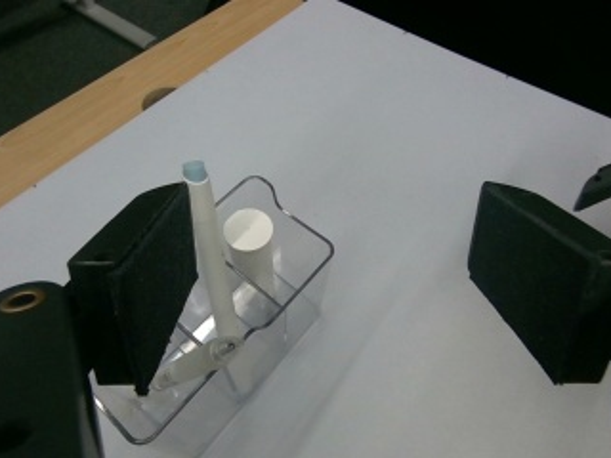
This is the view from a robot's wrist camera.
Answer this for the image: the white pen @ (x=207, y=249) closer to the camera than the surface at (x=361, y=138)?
yes
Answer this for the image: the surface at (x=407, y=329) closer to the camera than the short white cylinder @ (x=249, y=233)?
no
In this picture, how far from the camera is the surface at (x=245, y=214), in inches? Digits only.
9.1
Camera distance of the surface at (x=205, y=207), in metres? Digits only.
0.196
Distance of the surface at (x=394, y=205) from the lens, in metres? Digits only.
0.349
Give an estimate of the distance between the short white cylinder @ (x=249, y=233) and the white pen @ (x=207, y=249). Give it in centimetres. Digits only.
2.7
